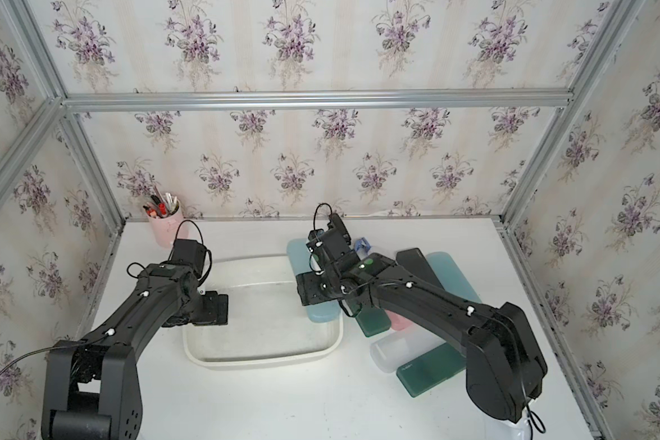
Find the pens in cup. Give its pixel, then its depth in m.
(156, 207), 1.096 m
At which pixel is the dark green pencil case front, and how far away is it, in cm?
(419, 375), 90.9 cm
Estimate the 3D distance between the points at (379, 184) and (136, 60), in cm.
69.5
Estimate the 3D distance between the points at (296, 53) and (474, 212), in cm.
72.9
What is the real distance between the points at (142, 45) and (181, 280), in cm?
57.1
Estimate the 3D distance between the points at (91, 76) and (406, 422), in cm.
103.2
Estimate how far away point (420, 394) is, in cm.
89.0
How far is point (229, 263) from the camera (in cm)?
103.2
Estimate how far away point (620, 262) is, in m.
0.877
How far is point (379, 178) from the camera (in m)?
1.181
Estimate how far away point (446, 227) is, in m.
1.229
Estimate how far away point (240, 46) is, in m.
0.901
